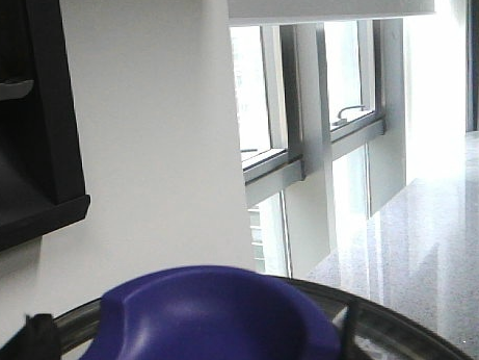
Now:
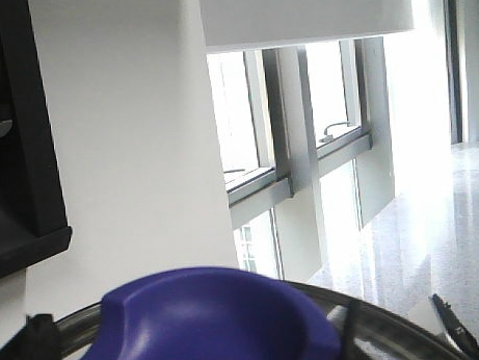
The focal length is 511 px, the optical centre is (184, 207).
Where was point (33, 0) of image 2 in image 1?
out of view
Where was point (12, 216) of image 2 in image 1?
[31, 182]
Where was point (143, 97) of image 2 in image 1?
[164, 66]
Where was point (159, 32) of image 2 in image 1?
out of view
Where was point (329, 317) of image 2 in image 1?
moved
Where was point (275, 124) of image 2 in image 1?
[290, 104]
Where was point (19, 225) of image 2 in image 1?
[37, 191]
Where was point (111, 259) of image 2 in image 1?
[127, 232]
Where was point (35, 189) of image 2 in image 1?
[55, 154]
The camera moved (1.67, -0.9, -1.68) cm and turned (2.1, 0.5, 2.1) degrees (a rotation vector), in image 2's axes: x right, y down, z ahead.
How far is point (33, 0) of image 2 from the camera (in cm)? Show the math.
Same point in image 1: out of view, so can't triangulate
Depth ≈ 51.3 cm
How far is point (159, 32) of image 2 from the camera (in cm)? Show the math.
Same point in image 1: out of view, so can't triangulate
Depth ≈ 67.1 cm
